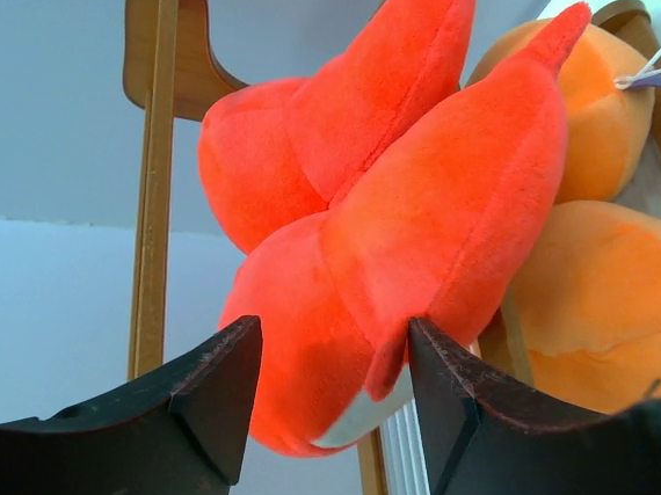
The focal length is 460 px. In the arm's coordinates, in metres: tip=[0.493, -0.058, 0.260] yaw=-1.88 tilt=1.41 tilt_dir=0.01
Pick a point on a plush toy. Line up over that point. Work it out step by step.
Plush toy: pixel (429, 233)
Where the gripper would land: (382, 328)
Offset right in the picture: about 0.020 m
Offset up in the picture: about 0.029 m
Picture right, in the arm's axes = (cos(yaw), sin(yaw)) = (cos(-1.88), sin(-1.88)) = (-0.304, -0.953)
Picture up, in the arm's axes = (-sin(yaw), cos(yaw)) = (0.953, -0.304)
Move = offset right * picture right + offset up * picture up = 0.020 * (-0.304, -0.953) + 0.029 * (0.953, -0.304) = (0.022, -0.028) m
New position = tip + move = (0.493, -0.058) + (0.022, -0.028) = (0.515, -0.086) m
Distance to move = sqrt(0.022^2 + (-0.028)^2) = 0.036 m
Lined up to begin with (within 0.02 m)? 0.036 >= 0.02, so no
